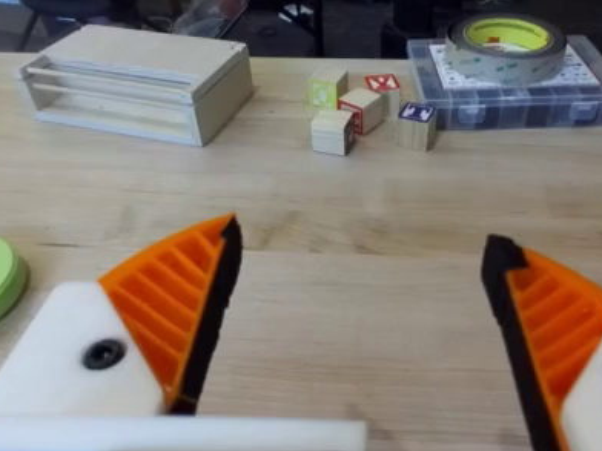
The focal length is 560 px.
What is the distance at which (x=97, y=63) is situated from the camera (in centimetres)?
53.8

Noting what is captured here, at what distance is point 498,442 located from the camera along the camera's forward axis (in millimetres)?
288

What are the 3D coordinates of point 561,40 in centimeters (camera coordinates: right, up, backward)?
(24.4, 17.4, -50.0)

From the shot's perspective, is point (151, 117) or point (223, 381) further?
point (151, 117)

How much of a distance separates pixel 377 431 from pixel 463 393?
5.4 centimetres

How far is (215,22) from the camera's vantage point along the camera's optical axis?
2.815 m

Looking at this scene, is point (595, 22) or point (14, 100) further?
point (595, 22)

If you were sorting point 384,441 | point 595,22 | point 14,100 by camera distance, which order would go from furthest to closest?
point 595,22 → point 14,100 → point 384,441

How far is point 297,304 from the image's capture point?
14.51 inches

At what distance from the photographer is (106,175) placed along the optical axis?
49.1cm

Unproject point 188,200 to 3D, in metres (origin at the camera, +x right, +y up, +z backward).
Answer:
(-0.089, 0.021, -0.458)

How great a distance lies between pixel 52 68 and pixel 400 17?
1.119 m

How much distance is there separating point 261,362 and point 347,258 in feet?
0.325

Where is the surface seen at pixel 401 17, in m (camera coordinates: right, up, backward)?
(0.269, 0.559, -1.469)

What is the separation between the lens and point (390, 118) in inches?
20.83

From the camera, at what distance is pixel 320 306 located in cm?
36.6

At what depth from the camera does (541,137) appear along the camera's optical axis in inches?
19.27

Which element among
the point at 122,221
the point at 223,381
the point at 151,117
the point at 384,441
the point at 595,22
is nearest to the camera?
the point at 384,441

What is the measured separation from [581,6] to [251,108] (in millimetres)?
2990

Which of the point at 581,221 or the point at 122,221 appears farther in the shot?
the point at 122,221

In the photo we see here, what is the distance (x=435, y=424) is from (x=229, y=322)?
14.0 cm

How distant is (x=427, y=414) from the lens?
0.304 meters

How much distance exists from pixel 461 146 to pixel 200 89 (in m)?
0.234
